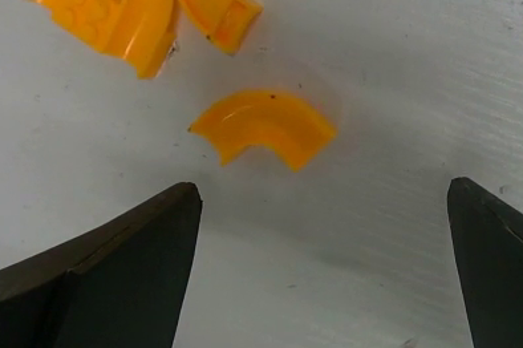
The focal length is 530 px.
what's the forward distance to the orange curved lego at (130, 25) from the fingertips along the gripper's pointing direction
4.0 centimeters

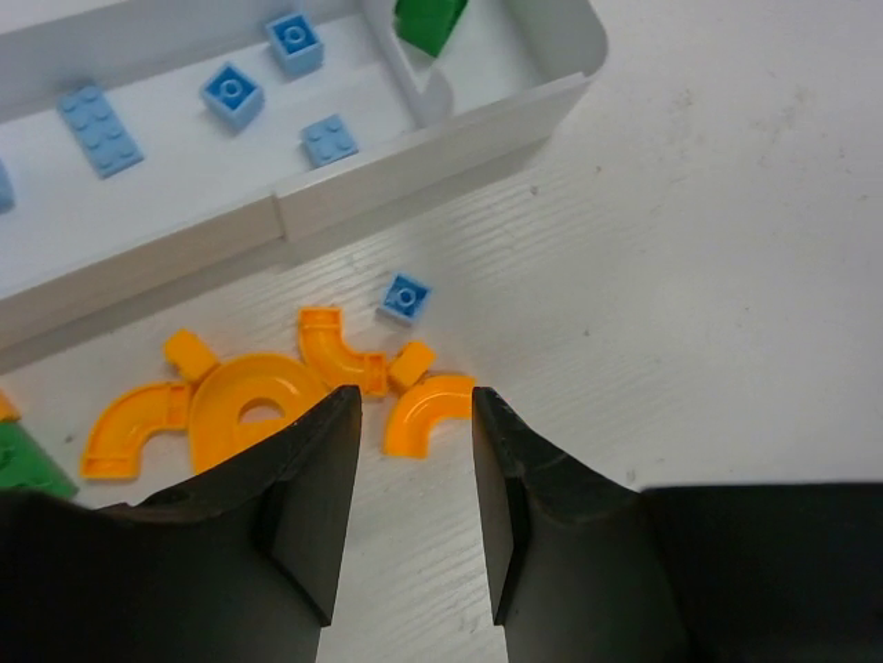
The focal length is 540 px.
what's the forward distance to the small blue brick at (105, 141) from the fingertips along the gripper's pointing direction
9.3 centimeters

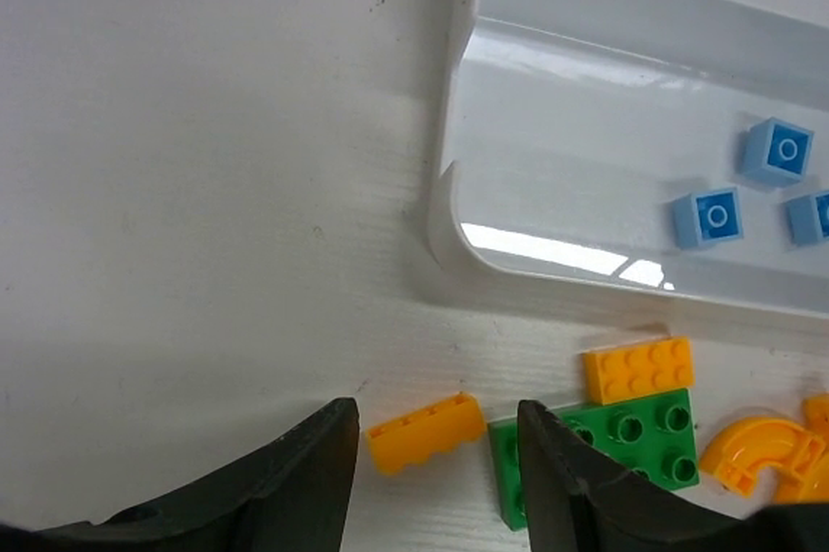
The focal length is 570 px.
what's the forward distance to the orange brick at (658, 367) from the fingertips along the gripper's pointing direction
2.3 centimeters

